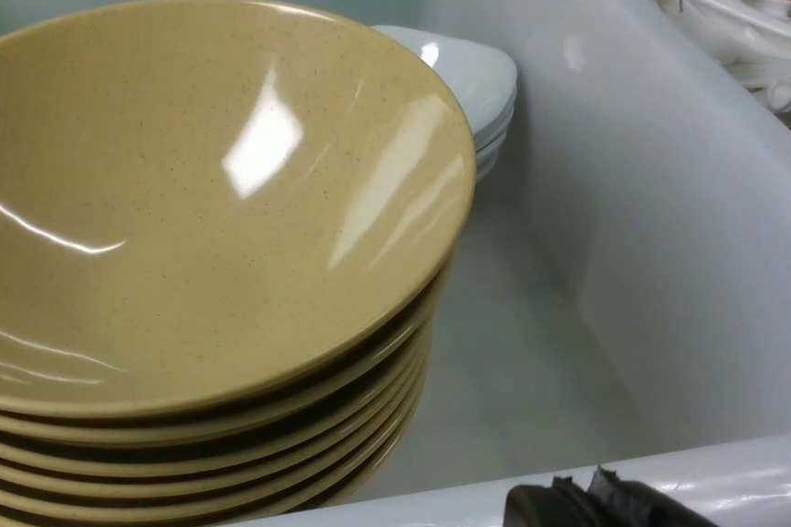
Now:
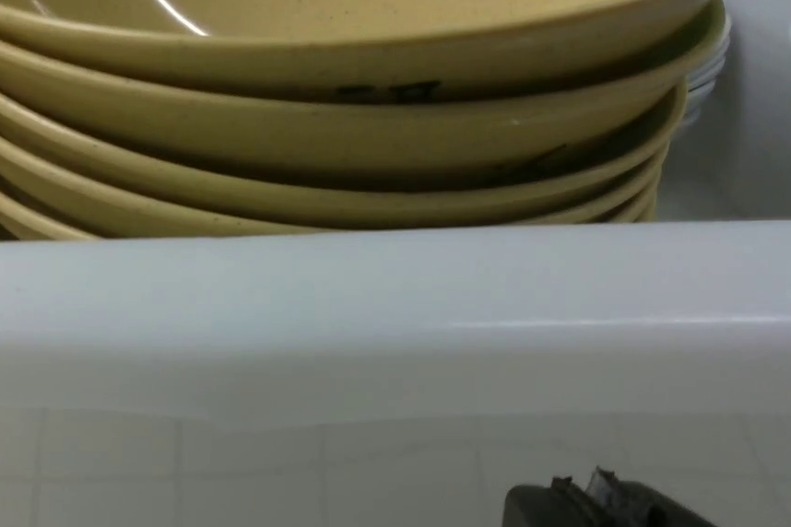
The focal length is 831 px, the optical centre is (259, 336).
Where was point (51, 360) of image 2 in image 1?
out of view
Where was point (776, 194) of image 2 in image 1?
[558, 231]
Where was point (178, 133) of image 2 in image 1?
[72, 446]
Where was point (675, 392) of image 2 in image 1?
out of view
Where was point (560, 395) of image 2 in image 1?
out of view
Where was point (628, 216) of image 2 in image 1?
[402, 394]
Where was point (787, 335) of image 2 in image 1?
out of view
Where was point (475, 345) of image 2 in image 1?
out of view
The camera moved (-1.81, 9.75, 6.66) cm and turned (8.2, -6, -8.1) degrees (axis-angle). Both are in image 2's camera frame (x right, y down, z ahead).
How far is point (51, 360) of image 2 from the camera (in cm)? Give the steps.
In image 1: out of view, so can't triangulate
Estimated depth: about 12.8 cm
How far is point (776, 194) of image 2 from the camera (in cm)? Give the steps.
In image 1: (558, 231)
Lens distortion: small
Corrected for the turn = (558, 231) rotated by (-8.2, 6, 8.1) degrees = (663, 399)
Shift in y = 399 - 194 = 205 px
Pixels from centre = 399 - 336 = 63 px
Depth = (focal length * move down - pixels from centre * move ahead) / shift = (831 * 9.75 - 63 * 6.66) / 205 = (8102.25 - 419.58) / 205 = 7682.67 / 205 = 37.5 cm
